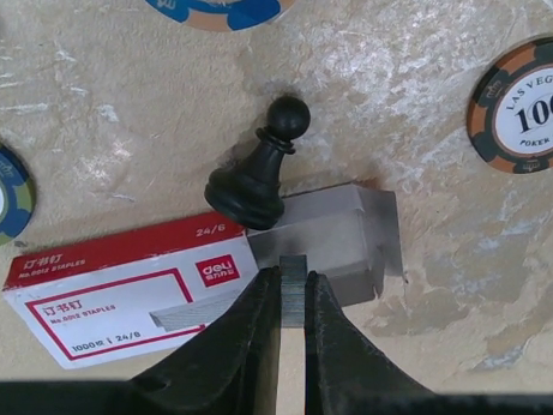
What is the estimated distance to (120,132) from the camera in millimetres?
134

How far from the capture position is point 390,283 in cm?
17.3

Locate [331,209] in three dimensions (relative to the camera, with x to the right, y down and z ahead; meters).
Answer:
(0.016, 0.000, 0.144)

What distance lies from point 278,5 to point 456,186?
0.262ft

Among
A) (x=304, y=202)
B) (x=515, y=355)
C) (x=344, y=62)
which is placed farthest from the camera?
(x=515, y=355)

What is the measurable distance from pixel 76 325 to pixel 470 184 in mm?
121

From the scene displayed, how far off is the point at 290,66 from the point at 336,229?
0.049 m

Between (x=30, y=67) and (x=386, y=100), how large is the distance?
8.6cm

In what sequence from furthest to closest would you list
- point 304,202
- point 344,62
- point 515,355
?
point 515,355 > point 304,202 > point 344,62

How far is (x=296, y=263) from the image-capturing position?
149 millimetres

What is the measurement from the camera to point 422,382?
20.8 centimetres

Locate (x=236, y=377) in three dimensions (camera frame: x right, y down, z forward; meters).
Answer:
(-0.006, 0.025, 0.076)

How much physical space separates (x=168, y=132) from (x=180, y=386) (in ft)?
0.254

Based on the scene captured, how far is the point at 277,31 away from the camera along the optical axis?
12.0 cm

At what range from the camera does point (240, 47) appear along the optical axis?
0.401 feet

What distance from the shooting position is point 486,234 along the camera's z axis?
0.162 meters

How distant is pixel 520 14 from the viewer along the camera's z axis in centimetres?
12.0

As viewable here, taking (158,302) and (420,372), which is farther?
(420,372)

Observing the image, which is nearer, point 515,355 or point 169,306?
point 169,306

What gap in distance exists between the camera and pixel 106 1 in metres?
0.115

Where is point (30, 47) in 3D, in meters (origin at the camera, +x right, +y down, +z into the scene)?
(-0.055, -0.036, 0.120)

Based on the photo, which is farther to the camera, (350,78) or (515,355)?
(515,355)

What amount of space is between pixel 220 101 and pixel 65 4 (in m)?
0.040
